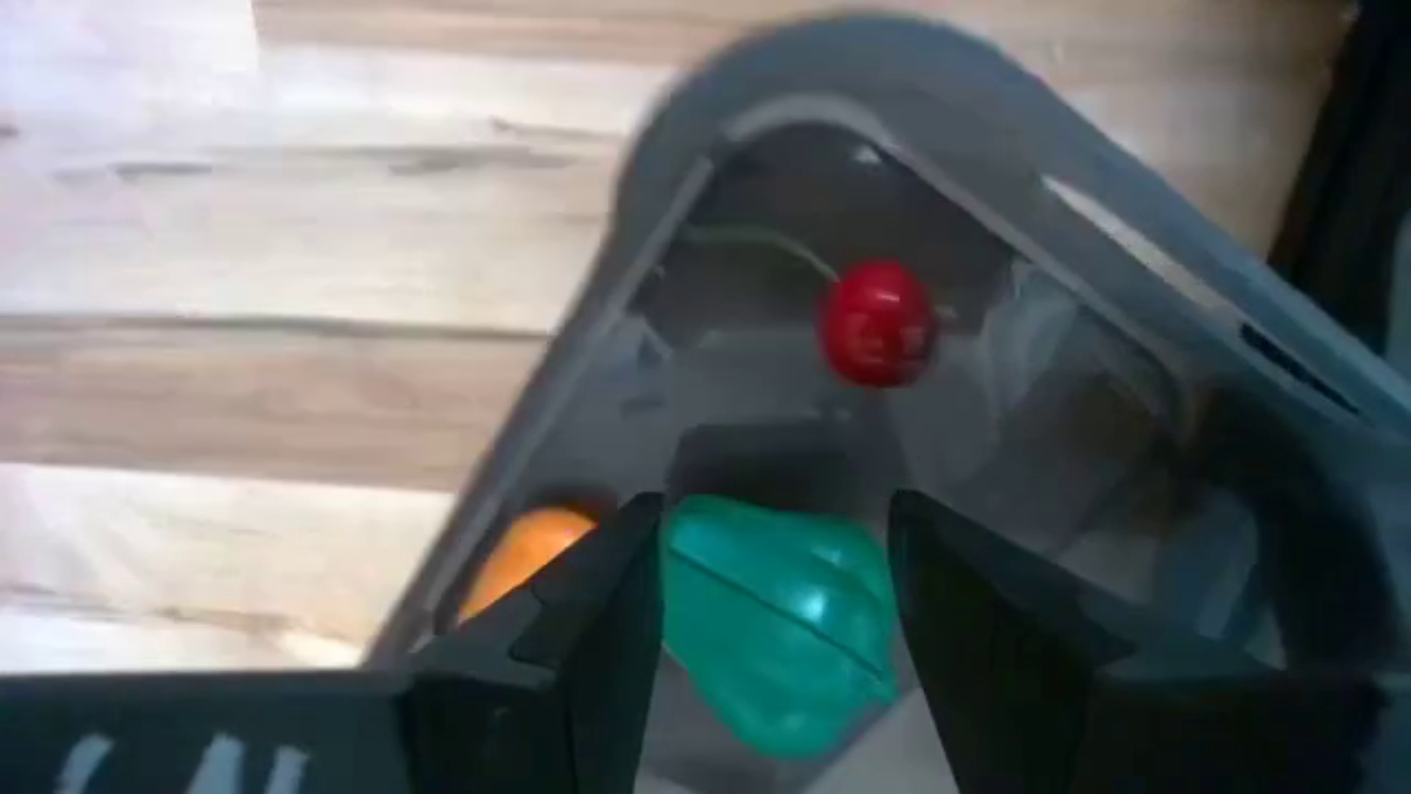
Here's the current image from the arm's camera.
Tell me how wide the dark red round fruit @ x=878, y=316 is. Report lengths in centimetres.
2.3 cm
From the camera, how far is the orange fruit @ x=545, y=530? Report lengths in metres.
0.162 m
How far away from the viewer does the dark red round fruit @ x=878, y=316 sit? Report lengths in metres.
0.142 m
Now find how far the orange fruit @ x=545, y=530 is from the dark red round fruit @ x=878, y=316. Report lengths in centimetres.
8.7 cm
